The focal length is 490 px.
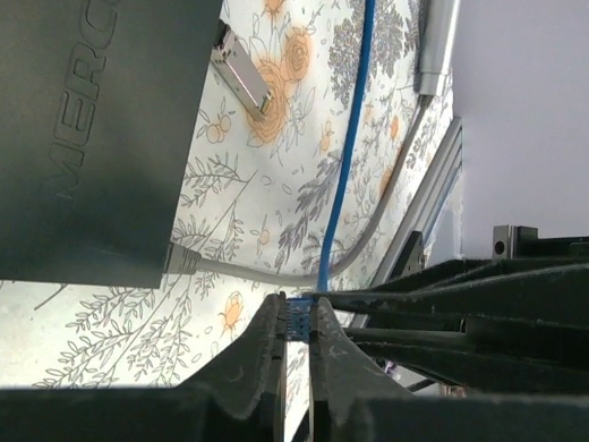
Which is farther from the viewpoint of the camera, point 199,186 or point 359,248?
point 359,248

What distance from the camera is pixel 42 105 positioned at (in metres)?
0.136

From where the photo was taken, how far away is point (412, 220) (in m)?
0.552

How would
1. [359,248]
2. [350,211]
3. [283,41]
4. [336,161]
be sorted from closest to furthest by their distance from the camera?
[283,41]
[336,161]
[350,211]
[359,248]

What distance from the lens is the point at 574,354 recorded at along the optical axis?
14.0cm

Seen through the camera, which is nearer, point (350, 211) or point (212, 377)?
point (212, 377)

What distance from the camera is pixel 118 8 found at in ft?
0.500

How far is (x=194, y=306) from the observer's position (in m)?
0.244

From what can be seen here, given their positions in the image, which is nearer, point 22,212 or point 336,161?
point 22,212

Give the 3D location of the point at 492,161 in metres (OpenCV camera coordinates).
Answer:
(0.287, -0.086, 0.705)

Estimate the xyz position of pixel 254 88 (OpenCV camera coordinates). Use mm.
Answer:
(-20, -65, 246)

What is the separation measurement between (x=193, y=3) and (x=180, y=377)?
0.562 ft

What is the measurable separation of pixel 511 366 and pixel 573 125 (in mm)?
571

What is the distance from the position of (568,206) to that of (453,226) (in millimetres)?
161

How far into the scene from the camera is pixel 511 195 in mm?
729

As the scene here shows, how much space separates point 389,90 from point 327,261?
17.2 centimetres

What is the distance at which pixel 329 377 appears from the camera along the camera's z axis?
0.082 metres

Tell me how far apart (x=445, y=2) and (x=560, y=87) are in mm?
232

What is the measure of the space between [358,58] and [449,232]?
42.0 cm

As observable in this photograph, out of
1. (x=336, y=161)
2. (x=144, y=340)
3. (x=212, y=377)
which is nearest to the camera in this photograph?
(x=212, y=377)

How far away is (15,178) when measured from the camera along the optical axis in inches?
5.20

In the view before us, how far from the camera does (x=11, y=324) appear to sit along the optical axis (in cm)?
16.3

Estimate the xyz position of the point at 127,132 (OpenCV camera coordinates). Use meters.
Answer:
(-0.055, -0.029, 0.162)
